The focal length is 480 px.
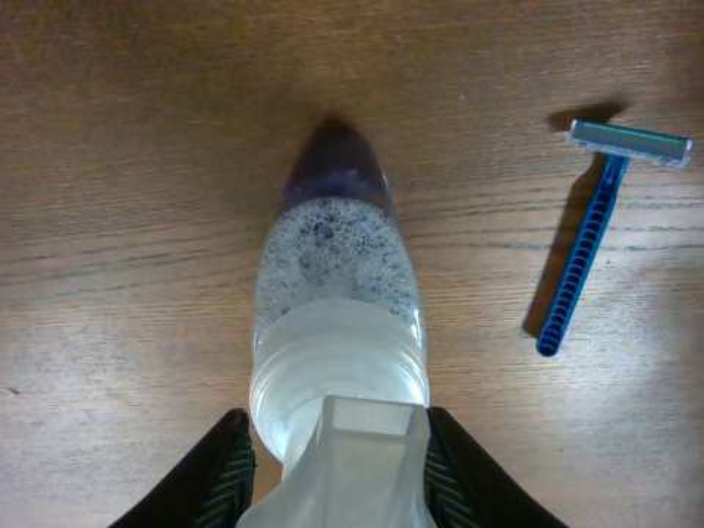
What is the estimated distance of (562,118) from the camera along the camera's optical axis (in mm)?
203

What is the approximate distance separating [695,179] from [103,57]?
0.855ft

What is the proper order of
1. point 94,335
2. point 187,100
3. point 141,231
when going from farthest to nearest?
point 94,335 > point 141,231 > point 187,100

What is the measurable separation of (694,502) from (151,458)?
343 millimetres

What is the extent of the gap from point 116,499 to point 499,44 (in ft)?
1.112

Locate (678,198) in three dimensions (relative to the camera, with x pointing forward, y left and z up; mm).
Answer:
(219, -149, 30)

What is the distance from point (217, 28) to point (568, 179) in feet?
0.533

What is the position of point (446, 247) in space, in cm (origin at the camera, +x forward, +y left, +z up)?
(22.8, -4.5, 0.8)

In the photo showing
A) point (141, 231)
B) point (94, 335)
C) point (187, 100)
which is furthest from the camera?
point (94, 335)

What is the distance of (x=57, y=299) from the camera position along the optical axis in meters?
0.238

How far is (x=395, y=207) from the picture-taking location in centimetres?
21.9

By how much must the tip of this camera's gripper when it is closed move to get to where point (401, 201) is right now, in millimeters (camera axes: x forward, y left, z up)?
(123, -25, 62)

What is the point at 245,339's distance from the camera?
0.249 m

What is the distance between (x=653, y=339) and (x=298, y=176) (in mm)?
202

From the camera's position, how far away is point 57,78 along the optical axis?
0.193 metres

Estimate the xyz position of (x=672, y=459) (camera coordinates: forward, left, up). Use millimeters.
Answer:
(289, -193, -118)

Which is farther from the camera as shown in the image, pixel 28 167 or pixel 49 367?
pixel 49 367

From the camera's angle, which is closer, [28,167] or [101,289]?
[28,167]

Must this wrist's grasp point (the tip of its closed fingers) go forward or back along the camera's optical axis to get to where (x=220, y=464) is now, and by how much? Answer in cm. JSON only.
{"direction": "back", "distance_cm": 2.5}

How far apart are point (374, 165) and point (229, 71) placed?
0.071 m

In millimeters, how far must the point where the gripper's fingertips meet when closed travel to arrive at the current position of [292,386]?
14

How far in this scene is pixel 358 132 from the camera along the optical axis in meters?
0.206

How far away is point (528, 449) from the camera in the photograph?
0.934ft

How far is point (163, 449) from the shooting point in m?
0.283

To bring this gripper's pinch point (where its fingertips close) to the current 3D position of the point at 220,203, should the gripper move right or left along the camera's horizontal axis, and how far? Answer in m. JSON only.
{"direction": "left", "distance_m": 0.057}

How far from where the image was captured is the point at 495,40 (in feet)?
0.628
